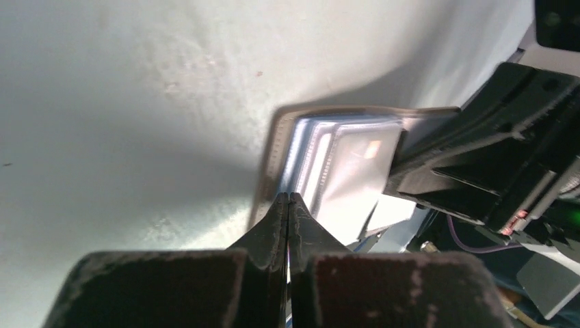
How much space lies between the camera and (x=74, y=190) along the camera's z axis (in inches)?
3.09

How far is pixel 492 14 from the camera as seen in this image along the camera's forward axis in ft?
0.896

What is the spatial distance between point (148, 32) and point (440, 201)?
19.7 cm

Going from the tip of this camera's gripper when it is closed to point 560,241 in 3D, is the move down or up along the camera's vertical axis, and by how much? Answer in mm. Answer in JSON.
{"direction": "down", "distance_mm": 50}

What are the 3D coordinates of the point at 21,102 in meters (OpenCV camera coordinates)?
(-0.056, -0.013, 0.061)

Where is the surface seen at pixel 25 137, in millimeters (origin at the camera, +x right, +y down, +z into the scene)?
(-59, -6, 64)

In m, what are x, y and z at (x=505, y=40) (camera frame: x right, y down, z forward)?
(0.278, -0.161, 0.377)

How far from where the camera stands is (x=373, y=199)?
19.6 centimetres

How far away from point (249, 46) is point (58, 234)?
7.9cm

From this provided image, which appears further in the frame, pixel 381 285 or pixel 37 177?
pixel 37 177

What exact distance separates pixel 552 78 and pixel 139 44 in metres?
0.216

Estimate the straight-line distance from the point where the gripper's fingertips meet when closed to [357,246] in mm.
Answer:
245

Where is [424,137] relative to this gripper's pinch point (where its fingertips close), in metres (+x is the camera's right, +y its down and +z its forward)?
(0.091, -0.037, 0.047)

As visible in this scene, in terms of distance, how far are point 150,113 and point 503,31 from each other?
1.357ft

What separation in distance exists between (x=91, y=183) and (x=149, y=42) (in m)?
0.042

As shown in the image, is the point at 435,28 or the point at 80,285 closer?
the point at 80,285

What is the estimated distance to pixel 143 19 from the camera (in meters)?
0.069

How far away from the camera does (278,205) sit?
4.79 inches

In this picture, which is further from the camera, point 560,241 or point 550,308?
point 550,308

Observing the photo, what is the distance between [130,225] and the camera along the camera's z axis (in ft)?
0.321

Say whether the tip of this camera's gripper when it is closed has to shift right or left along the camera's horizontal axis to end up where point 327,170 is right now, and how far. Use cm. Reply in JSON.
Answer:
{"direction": "right", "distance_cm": 2.0}

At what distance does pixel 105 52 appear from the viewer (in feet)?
0.220

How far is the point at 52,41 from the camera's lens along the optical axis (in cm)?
5.9

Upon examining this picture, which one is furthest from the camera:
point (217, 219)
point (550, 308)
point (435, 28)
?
point (550, 308)

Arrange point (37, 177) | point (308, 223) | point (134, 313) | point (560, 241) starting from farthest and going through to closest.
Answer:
1. point (560, 241)
2. point (308, 223)
3. point (37, 177)
4. point (134, 313)

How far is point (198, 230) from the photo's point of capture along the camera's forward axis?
0.413ft

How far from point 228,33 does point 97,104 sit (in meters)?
0.041
